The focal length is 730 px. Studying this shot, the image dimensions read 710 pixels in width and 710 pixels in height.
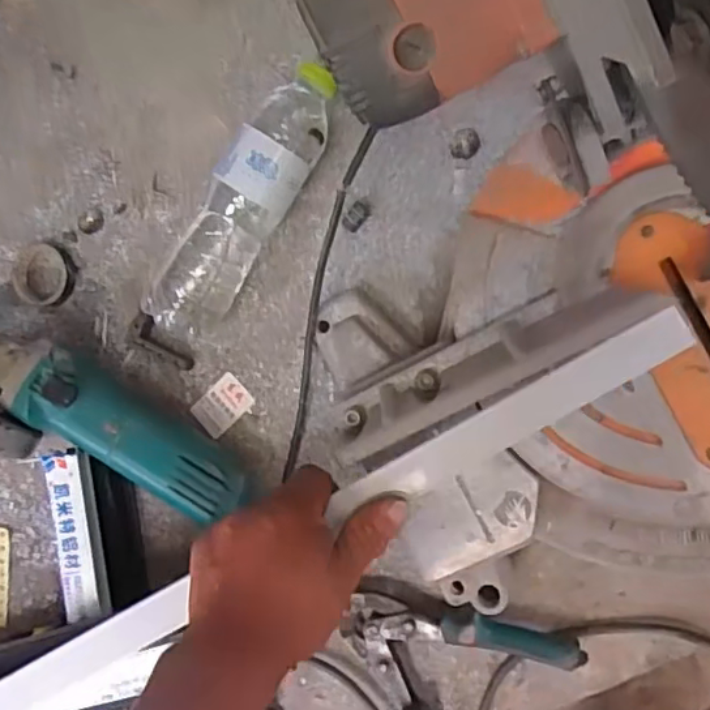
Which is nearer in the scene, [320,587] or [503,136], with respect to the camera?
[320,587]

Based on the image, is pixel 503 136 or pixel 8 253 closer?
pixel 503 136

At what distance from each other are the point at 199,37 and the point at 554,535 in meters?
0.459

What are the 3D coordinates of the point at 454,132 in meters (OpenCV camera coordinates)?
(0.075, -0.167, 0.549)

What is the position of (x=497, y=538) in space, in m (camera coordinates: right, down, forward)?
(0.094, 0.120, 0.481)

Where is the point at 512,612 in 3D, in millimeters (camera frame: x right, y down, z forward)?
(118, 193, 550)

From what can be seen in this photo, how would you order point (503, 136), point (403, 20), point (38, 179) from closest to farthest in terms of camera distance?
point (403, 20), point (503, 136), point (38, 179)

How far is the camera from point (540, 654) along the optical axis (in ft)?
1.735

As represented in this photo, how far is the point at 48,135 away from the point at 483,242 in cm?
37.2

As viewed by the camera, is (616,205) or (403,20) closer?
(403,20)

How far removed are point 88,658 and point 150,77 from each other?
17.00 inches

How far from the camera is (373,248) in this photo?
1.862ft

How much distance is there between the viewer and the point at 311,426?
0.581 m

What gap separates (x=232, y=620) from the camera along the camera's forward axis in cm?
36.6

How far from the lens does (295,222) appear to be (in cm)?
57.4

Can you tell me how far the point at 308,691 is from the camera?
59.0 cm

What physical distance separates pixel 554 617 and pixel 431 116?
389 millimetres

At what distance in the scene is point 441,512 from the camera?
48.5cm

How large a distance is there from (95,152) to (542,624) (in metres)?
0.513

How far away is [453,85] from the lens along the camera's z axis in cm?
37.7

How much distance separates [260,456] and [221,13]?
0.349 meters

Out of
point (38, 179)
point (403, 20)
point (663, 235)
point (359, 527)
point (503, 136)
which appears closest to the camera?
point (403, 20)

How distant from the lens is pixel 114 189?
599 millimetres
